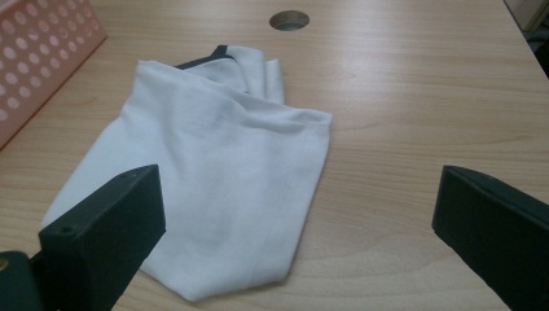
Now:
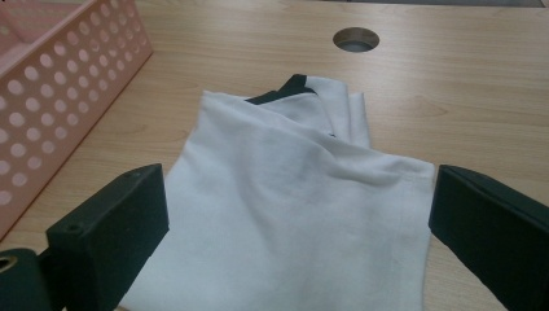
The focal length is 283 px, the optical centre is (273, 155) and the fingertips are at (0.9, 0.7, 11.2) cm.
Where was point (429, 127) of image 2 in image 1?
[339, 88]
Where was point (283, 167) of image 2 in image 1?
[200, 117]
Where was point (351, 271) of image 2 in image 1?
[249, 194]
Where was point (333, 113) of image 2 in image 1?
[249, 75]
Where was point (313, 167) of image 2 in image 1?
[227, 118]
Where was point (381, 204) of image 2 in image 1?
[285, 146]
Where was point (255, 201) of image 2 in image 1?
[174, 144]
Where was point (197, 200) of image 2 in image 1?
[128, 147]
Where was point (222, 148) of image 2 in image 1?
[151, 106]
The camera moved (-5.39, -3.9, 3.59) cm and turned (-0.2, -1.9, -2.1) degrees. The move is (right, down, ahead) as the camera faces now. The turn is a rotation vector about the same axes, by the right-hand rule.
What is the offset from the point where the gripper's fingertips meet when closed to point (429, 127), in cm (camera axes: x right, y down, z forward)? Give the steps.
In image 1: (339, 88)
Lens distortion: small
Corrected for the turn = (339, 88) rotated by (0.2, 1.9, 2.1) degrees = (351, 89)
Shift in x = 351 - 429 = -78 px
Pixels from centre = 351 - 273 = 78 px
Depth = (focal length * move right - pixels from centre * move ahead) / shift = (283 * (-5.39) - 78 * 3.59) / (-78) = (-1525.37 - 280.02) / (-78) = -1805.39 / (-78) = 23.1 cm
Right of the camera = (x - centre x) * depth / focal length = (429 - 273) * 23.1 / 283 = 12.7 cm
Down from the camera = (y - centre y) * depth / focal length = (127 - 155) * 23.1 / 283 = -2.3 cm
Offset = (right, down, depth) - fingertips = (12.7, -2.3, 23.1) - (0.9, 0.7, 11.2) = (11.8, -3.0, 11.9) cm
Would the fingertips close on that exact spot? no
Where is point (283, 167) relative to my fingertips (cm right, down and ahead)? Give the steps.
In image 1: (200, 117)
Lens distortion: small
Corrected for the turn = (200, 117) rotated by (0.2, 1.9, 2.1) degrees = (211, 114)
Shift in x = 211 - 283 = -72 px
Pixels from centre = 211 - 273 = -62 px
Depth = (focal length * move right - pixels from centre * move ahead) / shift = (283 * (-5.39) - (-62) * 3.59) / (-72) = (-1525.37 - (-222.58)) / (-72) = -1302.79 / (-72) = 18.1 cm
Right of the camera = (x - centre x) * depth / focal length = (283 - 273) * 18.1 / 283 = 0.6 cm
Down from the camera = (y - centre y) * depth / focal length = (167 - 155) * 18.1 / 283 = 0.8 cm
Offset = (right, down, depth) - fingertips = (0.6, 0.8, 18.1) - (0.9, 0.7, 11.2) = (-0.3, 0.1, 6.9) cm
Would the fingertips close on that exact spot? no
